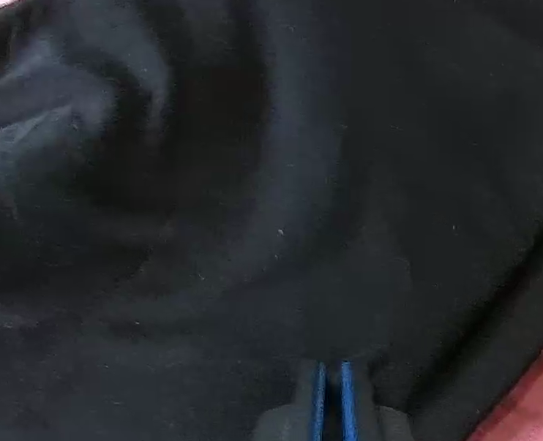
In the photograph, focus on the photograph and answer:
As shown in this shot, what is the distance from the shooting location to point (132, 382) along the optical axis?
0.11 metres

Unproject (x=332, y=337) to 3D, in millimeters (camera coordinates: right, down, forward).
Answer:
(17, 32, 122)

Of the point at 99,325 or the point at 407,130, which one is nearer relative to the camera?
the point at 99,325

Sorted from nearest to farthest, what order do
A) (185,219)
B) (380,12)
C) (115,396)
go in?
(115,396), (185,219), (380,12)

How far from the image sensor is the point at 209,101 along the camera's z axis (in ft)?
0.48

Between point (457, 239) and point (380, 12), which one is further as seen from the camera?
point (380, 12)

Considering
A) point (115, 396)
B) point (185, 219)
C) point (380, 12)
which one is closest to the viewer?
point (115, 396)

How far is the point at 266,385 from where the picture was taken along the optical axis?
0.378ft

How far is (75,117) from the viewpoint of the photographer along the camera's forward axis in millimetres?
132

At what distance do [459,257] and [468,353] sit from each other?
3.0 cm

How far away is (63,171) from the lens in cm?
12.7

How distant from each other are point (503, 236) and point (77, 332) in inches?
5.40

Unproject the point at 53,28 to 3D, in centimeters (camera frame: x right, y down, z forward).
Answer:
(-8.5, -7.3, 14.6)

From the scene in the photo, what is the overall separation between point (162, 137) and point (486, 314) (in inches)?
4.61

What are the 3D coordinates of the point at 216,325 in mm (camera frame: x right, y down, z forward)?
(-16, 29, 123)

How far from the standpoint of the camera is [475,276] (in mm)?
129

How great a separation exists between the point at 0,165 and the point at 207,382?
8.9cm

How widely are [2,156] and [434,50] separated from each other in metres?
0.16

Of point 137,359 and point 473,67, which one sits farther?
point 473,67

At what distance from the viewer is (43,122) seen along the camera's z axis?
130mm

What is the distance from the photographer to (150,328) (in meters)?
0.12

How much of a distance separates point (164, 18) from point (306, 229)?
94mm

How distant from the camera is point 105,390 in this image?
0.11 meters
